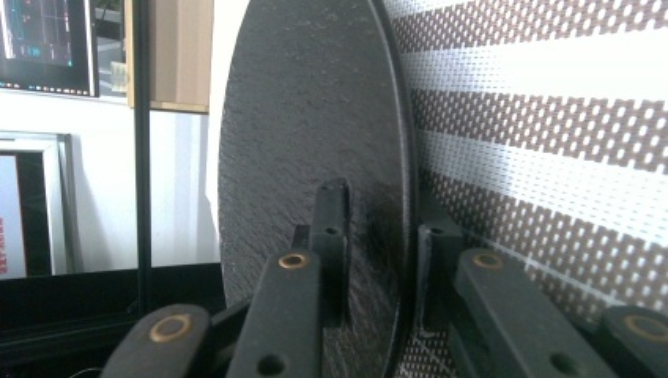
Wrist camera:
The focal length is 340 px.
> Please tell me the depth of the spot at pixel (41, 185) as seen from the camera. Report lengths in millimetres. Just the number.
1134
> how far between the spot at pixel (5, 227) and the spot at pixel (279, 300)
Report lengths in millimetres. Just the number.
1491
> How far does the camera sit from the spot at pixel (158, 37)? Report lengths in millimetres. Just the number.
1260
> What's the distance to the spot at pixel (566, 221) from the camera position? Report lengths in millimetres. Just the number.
67
